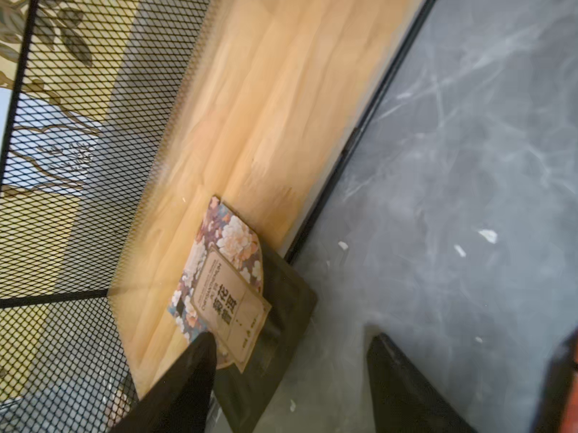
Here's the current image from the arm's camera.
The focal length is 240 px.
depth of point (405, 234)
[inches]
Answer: About 3.8 inches.
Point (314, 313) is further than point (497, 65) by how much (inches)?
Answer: It's 1.3 inches farther away.
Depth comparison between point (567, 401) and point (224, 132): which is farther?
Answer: Looks like point (224, 132).
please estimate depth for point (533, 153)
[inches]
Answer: 3.0 inches.
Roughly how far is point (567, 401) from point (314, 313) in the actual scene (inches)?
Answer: My estimate is 3.2 inches.
